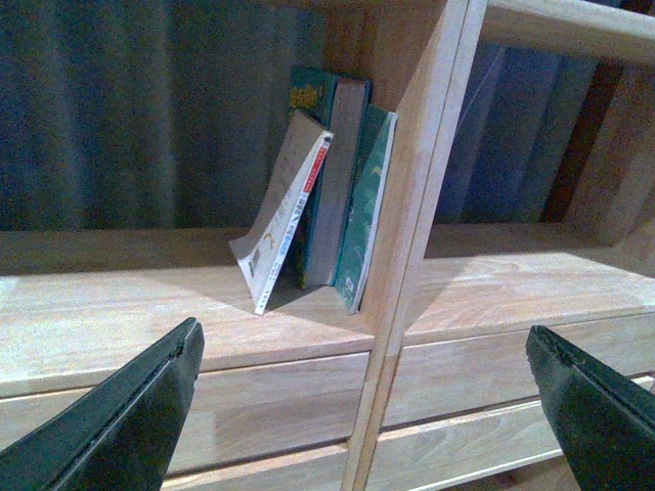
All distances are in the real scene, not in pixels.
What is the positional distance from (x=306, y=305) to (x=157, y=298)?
16.7cm

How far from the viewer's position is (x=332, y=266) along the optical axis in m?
0.505

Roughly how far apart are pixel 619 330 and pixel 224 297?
0.564m

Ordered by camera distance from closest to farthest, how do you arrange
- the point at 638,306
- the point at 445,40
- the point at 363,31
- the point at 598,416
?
the point at 598,416 → the point at 445,40 → the point at 363,31 → the point at 638,306

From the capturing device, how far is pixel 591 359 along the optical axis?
0.279ft

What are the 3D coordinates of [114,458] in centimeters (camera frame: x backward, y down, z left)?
(-6.7, 3.4, 3.5)

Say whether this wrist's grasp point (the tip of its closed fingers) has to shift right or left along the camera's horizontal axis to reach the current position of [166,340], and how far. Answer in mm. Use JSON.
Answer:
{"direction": "left", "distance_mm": 44}

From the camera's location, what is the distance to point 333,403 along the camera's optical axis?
0.461 meters

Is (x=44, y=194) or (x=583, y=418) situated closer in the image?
(x=583, y=418)

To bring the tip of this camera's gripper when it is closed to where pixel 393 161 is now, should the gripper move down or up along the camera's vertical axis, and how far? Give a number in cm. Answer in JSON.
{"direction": "up", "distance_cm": 10.5}

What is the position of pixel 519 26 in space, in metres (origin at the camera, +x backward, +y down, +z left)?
(-0.394, -0.219, -0.187)

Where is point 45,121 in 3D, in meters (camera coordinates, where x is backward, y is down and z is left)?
(-0.581, -0.186, 0.405)

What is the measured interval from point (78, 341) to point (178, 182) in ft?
1.213

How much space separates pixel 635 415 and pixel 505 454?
685 mm

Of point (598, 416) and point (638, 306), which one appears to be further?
point (638, 306)

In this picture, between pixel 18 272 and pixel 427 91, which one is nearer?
pixel 427 91

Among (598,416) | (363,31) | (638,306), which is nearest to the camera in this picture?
(598,416)

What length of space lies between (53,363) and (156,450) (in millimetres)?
339

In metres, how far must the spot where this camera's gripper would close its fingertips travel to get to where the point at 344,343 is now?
0.333

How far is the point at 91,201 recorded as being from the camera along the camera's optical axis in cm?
65.8

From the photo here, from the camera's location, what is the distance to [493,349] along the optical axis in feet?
1.672

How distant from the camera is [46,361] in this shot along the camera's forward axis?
1.138ft

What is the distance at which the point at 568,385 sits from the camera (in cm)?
8.6

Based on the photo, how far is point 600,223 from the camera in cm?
80.5

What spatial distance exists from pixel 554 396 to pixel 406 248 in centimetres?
30.6

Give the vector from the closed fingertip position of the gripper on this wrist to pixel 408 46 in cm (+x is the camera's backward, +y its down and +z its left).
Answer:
(-24.8, -19.7, -6.2)

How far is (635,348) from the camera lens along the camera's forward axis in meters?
0.631
